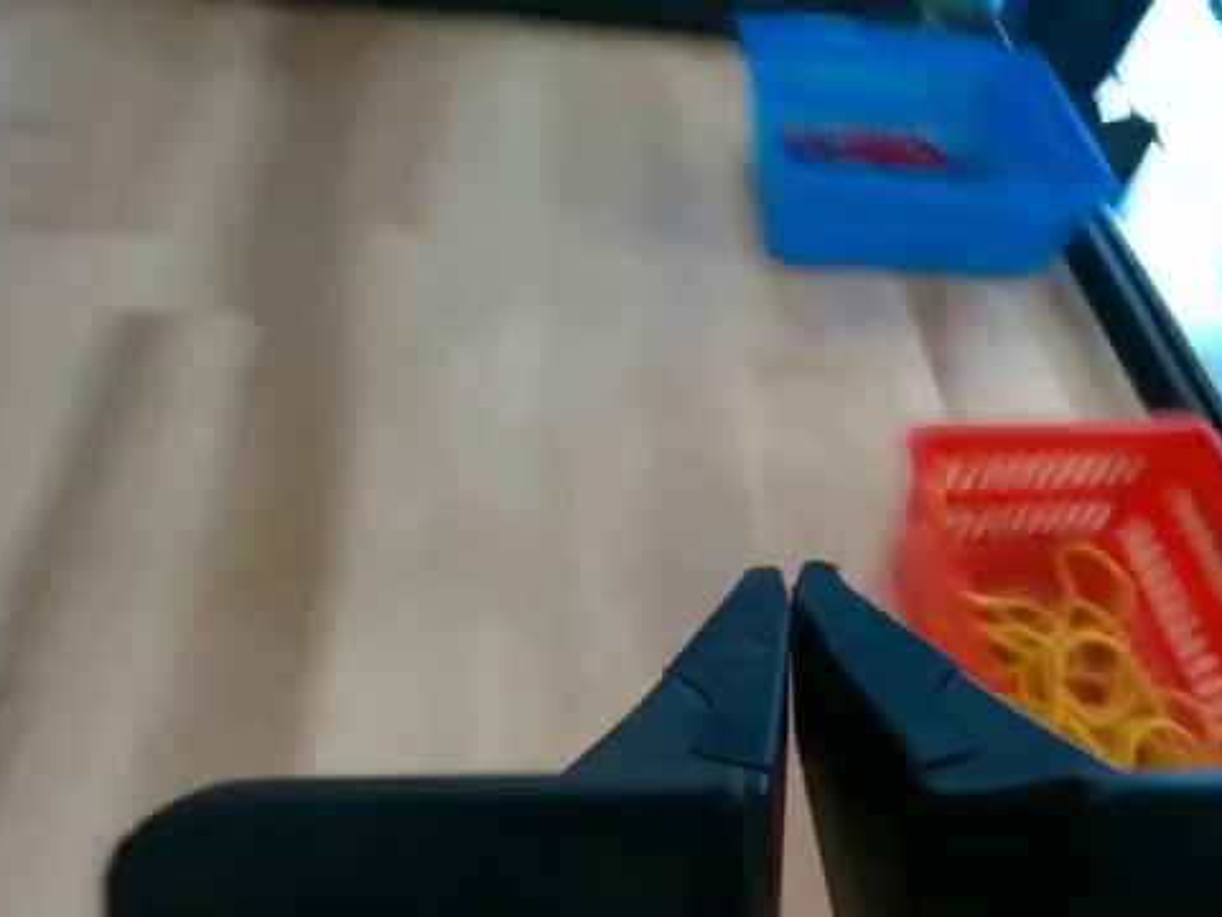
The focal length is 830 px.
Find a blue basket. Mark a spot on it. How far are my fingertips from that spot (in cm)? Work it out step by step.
Where the fingertips would meet: pixel (800, 600), depth ≈ 10.9 cm
Blue basket: pixel (983, 215), depth ≈ 35.3 cm
Ahead = object depth − fingertip depth = 35.3 − 10.9 = 24.4 cm
Right of the fingertips ≈ 10.2 cm
Down from the fingertips ≈ -12.3 cm
Total distance = √(ahead² + right² + down²) = √(24.4² + 10.2² + (-12.3)²) = 29.2 cm
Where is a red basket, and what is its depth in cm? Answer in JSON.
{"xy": [1136, 487], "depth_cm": 28.7}
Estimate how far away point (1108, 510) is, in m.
0.295
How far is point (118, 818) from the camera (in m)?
0.205
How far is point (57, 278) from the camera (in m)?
0.298
